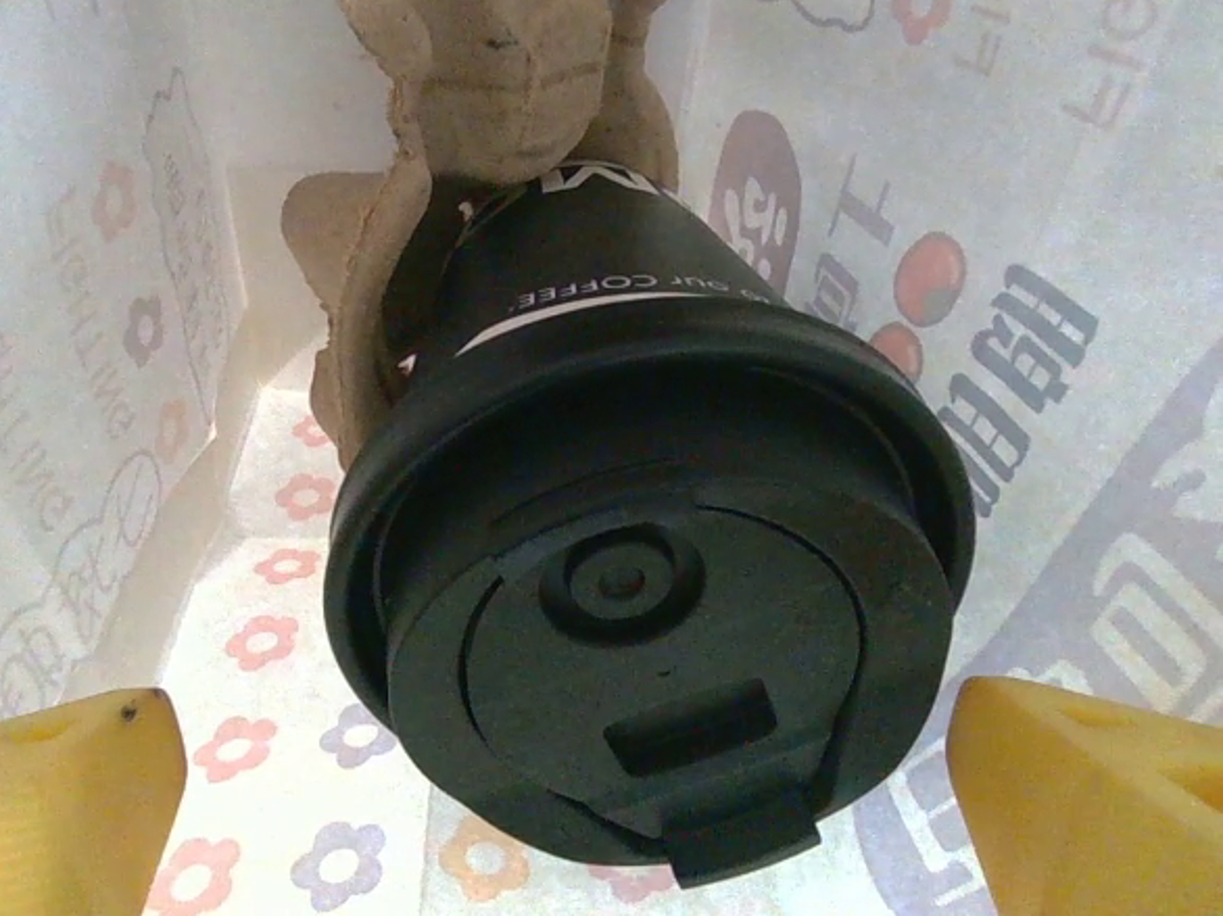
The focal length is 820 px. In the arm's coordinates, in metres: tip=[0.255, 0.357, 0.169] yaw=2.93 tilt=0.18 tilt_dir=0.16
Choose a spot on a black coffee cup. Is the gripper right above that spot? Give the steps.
Black coffee cup: at (639, 543)
Where the gripper would land: (577, 670)
Gap right in the image ≈ 0.007 m
Gap up in the image ≈ 0.020 m
Image right, in the arm's axes = (cos(yaw), sin(yaw)) = (cos(2.93), sin(2.93)) = (-0.978, 0.210)
Image up, in the arm's axes = (-sin(yaw), cos(yaw)) = (-0.210, -0.978)
Move = gap right × image right + gap up × image up = 0.007 × (-0.978, 0.210) + 0.020 × (-0.210, -0.978) = (-0.011, -0.018) m
New position = tip + move = (0.255, 0.357) + (-0.011, -0.018) = (0.244, 0.339) m
Length of the move = √((-0.011)² + (-0.018)²) = 0.021 m
Lined up (within 0.02 m)? 0.021 ≥ 0.02, so no
